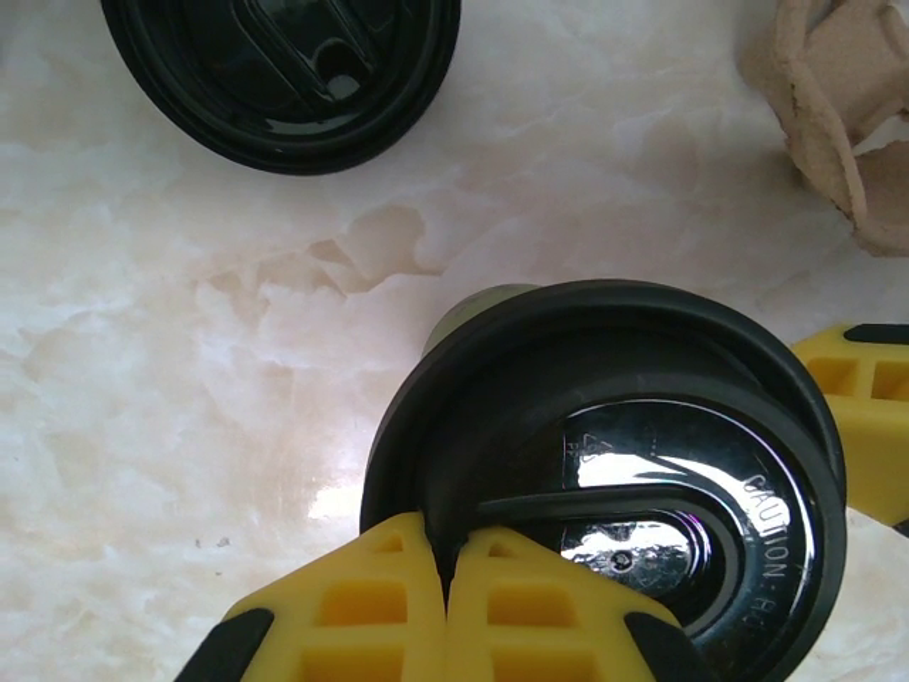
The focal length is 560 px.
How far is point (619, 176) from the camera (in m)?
0.19
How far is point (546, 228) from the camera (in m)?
0.20
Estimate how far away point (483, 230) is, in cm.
19.4
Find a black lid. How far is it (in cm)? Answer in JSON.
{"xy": [289, 85], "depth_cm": 16.4}
